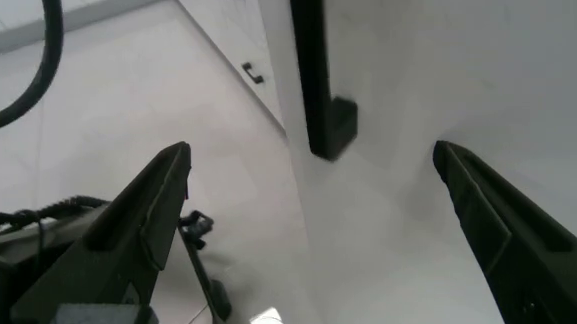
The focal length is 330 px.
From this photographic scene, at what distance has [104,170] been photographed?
1.049 metres

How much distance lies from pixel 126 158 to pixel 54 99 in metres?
0.605

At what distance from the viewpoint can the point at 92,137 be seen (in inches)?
45.99

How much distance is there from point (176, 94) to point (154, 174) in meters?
1.241

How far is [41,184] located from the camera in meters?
1.052

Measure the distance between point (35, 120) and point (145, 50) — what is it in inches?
21.55

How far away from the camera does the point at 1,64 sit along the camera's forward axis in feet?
5.360

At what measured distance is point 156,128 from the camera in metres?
1.148

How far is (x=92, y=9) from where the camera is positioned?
178.0cm

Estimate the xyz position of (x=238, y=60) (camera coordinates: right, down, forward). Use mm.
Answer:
(-159, -322, 1028)

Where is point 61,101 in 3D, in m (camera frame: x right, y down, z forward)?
(-0.951, -0.254, 1.355)

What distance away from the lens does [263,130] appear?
3.482 feet

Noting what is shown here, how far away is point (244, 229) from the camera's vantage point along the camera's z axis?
83.5cm

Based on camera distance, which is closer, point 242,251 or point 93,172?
point 242,251

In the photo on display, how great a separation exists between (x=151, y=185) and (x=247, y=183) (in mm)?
828

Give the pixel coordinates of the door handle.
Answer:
[312, 62]

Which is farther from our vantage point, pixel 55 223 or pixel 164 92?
pixel 164 92

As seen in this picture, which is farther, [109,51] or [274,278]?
[109,51]
